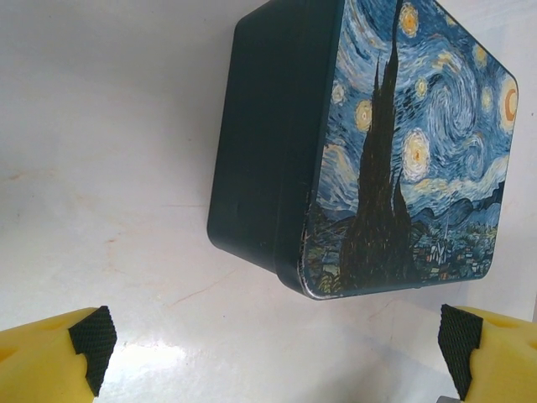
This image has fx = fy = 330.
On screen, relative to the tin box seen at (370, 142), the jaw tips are lower.
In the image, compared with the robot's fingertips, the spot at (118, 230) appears higher.
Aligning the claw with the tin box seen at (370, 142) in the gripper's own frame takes 0.036 meters right and 0.036 meters up.
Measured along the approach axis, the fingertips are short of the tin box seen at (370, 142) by 0.054 meters.
